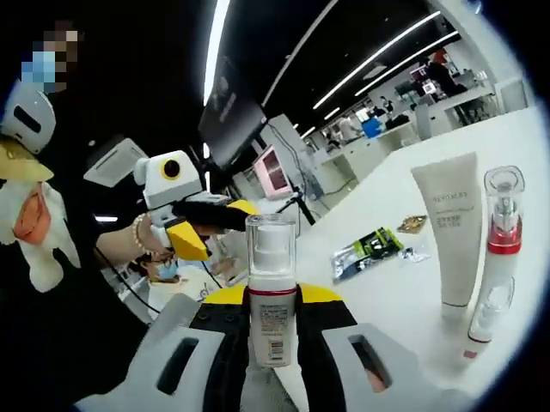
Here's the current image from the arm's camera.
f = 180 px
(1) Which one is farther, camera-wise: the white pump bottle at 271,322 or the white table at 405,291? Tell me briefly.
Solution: It's the white table.
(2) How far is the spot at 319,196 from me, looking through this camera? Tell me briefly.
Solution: 406 centimetres, roughly.
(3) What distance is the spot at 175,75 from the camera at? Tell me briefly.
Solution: Maybe 165 centimetres.
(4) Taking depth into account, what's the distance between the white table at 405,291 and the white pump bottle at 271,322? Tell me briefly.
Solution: They're about 23 centimetres apart.
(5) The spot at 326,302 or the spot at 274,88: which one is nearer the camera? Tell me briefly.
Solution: The nearer one is the spot at 326,302.
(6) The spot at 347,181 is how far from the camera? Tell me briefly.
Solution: Roughly 371 centimetres.
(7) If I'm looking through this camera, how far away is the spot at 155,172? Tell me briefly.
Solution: About 19 centimetres.
